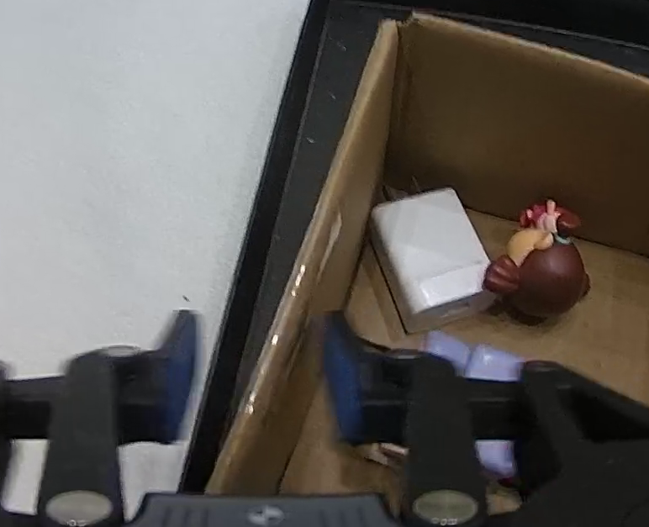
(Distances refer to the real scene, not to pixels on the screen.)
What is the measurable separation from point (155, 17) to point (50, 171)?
0.386ft

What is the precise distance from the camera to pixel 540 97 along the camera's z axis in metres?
0.198

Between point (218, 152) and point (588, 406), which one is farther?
point (218, 152)

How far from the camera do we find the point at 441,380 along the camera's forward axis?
9.7cm

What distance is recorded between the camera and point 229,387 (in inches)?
9.10

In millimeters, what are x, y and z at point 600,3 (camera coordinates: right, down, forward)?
(155, -135, 297)

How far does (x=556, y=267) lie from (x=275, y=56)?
190mm

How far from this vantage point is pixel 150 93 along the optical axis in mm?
311

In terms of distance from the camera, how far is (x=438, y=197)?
0.796 feet

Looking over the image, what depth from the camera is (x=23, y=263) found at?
26.7 centimetres

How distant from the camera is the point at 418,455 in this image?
0.077 m

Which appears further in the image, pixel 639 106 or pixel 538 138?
pixel 538 138

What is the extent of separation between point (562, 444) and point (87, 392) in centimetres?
6.7

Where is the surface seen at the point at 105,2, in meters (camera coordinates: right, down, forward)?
(-0.135, -0.160, 0.346)

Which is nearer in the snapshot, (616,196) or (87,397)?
(87,397)

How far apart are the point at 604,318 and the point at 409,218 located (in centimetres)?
9.4

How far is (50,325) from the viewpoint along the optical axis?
253 mm

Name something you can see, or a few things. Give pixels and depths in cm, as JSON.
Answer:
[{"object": "box", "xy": [590, 113], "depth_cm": 19.6}, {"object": "white block", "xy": [435, 255], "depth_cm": 23.1}, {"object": "black tray", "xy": [605, 3], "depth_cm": 29.6}, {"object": "brown figurine", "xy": [539, 267], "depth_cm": 21.9}]
